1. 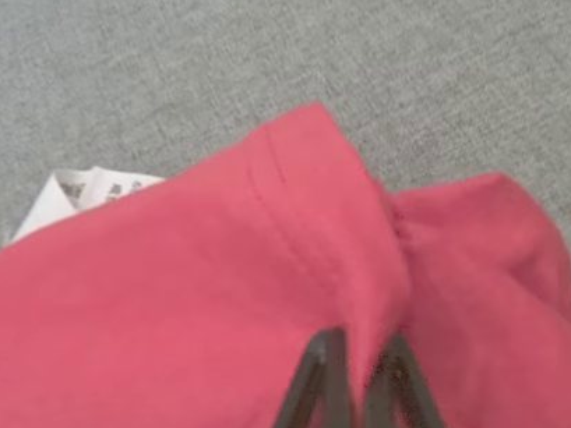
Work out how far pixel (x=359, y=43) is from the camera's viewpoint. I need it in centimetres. 18.1
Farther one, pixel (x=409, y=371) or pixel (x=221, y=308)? pixel (x=221, y=308)
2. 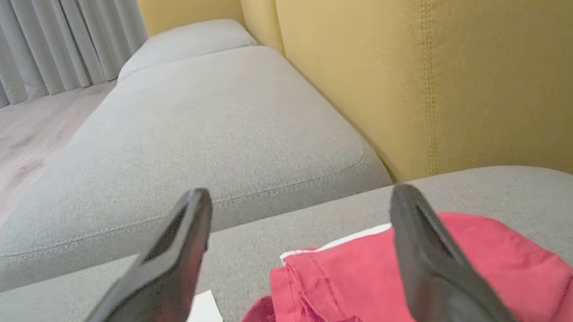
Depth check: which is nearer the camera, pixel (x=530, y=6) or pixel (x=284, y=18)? pixel (x=530, y=6)
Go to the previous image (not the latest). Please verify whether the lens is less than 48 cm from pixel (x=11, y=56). yes
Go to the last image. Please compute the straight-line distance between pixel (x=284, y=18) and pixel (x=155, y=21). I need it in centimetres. 154.1
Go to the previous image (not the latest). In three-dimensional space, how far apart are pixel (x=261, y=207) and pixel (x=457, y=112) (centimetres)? 6.5
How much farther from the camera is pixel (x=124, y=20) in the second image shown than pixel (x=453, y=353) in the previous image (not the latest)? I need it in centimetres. 329.5
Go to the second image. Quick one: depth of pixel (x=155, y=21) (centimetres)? 267.4
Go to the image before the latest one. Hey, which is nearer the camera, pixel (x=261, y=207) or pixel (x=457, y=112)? pixel (x=261, y=207)
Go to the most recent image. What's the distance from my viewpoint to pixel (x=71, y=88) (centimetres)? 350.8
